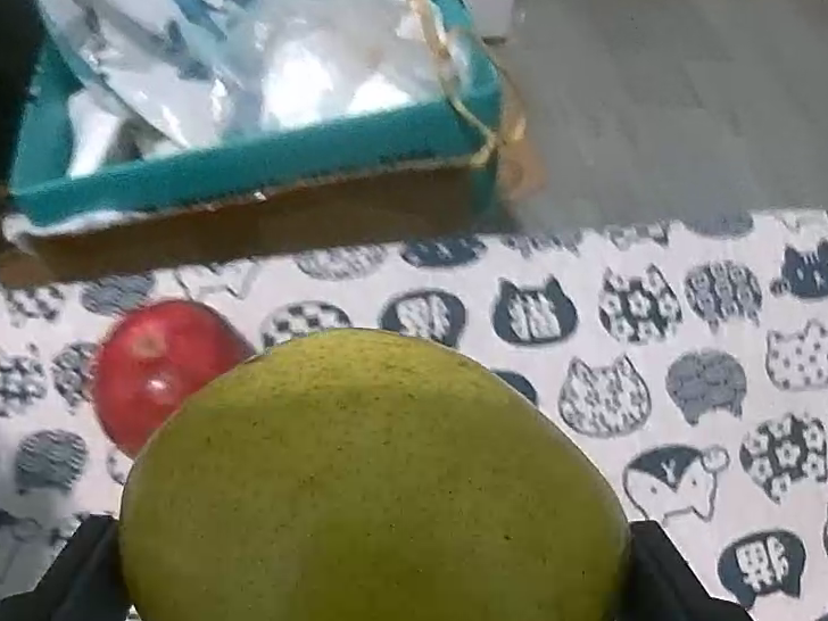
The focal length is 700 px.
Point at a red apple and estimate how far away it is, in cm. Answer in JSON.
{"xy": [162, 350], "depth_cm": 26.3}
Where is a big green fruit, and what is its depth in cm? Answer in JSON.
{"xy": [364, 545], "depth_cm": 9.0}
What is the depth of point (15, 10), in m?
0.51
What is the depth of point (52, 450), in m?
0.31
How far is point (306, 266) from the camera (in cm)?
33.6
